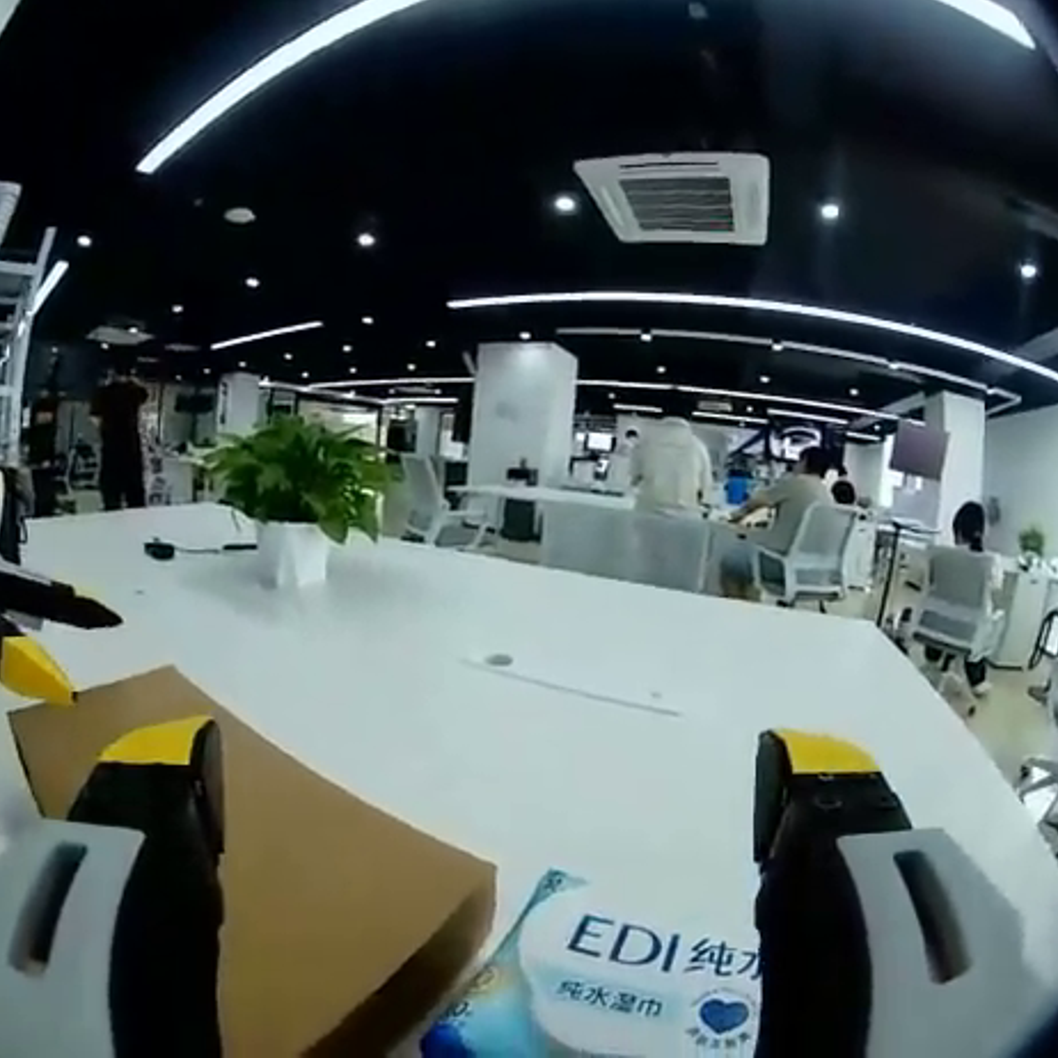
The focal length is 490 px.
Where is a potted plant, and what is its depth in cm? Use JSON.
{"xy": [305, 479], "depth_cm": 81.6}
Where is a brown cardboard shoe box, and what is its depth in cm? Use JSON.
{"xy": [356, 914], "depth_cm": 14.4}
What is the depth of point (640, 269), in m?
3.401
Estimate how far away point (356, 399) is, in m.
5.788
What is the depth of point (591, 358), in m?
5.654
